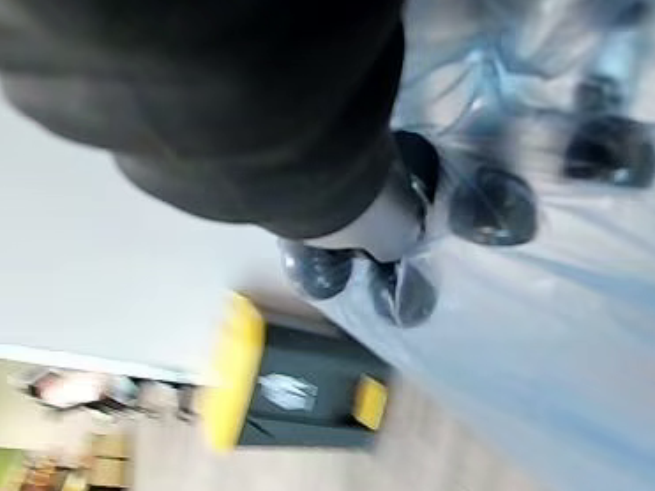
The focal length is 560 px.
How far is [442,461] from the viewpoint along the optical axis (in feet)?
3.17

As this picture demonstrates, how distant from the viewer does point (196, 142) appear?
77 mm

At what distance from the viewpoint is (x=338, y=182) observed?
107mm

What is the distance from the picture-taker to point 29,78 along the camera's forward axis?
6.8cm

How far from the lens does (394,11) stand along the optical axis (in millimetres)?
88

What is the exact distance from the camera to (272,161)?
0.311 feet

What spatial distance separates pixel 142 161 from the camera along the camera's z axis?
8.3 centimetres

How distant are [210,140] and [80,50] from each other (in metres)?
0.02

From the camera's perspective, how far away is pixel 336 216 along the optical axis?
120 millimetres

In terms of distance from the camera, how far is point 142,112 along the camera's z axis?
70mm

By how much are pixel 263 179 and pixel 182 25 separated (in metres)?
0.04

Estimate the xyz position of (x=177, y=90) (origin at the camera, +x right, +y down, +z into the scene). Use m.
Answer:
(-0.017, -0.018, 0.066)

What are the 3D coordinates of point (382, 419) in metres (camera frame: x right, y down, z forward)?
(0.117, 0.364, 1.148)

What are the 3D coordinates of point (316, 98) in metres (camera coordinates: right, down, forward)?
(-0.001, -0.022, 0.085)

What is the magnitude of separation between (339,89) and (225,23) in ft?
0.10
